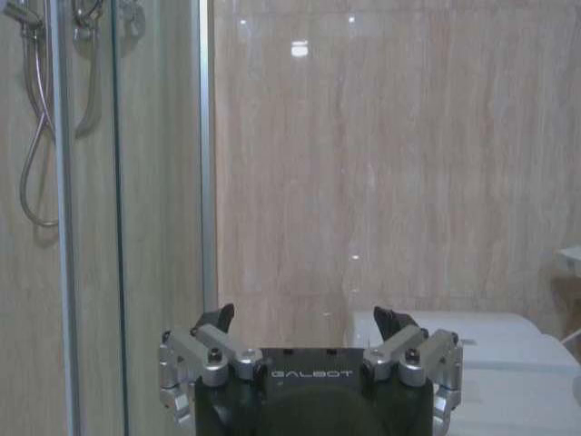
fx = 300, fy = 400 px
The distance from the surface at (48, 92) to the surface at (87, 286) is 672mm.
The surface at (318, 265) is at a depth of 810mm.
Taking depth into account, the surface at (268, 357) and the surface at (318, 265) are 684mm apart.
Taking depth into account, the surface at (477, 381) and the surface at (324, 199) are 471mm apart.
The surface at (450, 154) has a depth from the camera of 801mm.
Depth-wise, of the surface at (87, 286) and the surface at (268, 357), the nearer is the surface at (268, 357).
The camera is separated from the surface at (324, 199) by 813mm.
